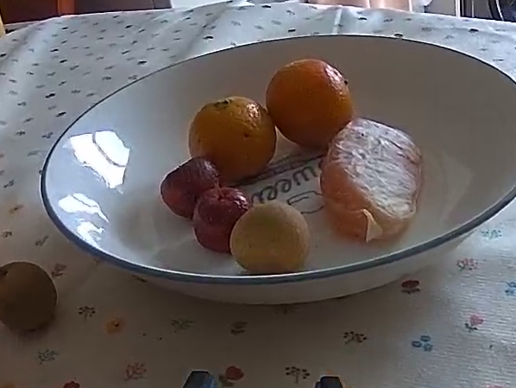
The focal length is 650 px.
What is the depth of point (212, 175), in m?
0.262
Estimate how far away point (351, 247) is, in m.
0.242
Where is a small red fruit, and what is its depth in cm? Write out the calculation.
Location: (223, 206)
Endpoints: (204, 247), (230, 188)
Size in the image = sqrt((230 - 204)^2 + (247 - 188)^2) = 64 px
True size ≈ 2.5 cm
Depth = focal length * true size / size in the image = 650 * 2.5 / 64 = 25.4 cm
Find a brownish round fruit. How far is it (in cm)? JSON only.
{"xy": [22, 296], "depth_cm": 22.4}
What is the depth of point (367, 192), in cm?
23.9
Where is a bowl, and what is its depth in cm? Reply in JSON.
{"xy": [473, 124], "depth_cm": 27.1}
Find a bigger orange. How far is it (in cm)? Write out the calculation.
Location: (233, 132)
Endpoints: (202, 108), (266, 165)
Size in the image = sqrt((266 - 202)^2 + (165 - 108)^2) = 86 px
True size ≈ 3.8 cm
Depth = focal length * true size / size in the image = 650 * 3.8 / 86 = 28.7 cm
